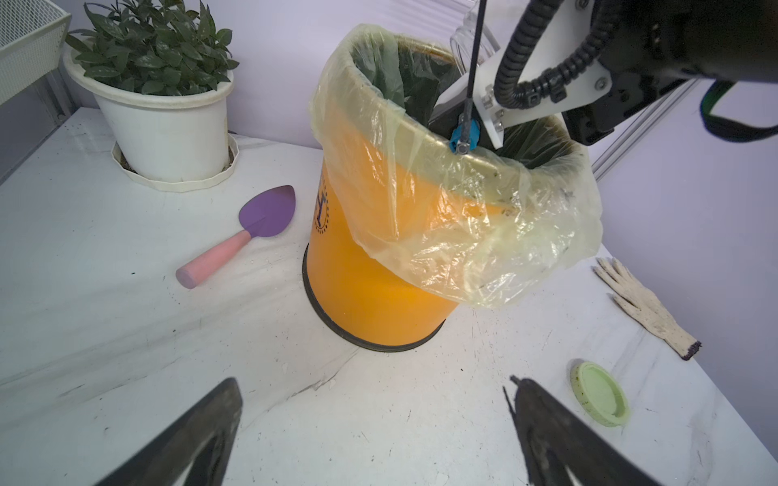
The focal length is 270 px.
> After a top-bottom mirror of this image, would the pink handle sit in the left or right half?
left
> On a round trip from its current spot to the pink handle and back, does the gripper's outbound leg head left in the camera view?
yes
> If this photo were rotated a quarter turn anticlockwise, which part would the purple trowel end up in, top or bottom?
bottom
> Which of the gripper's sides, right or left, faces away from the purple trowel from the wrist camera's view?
right
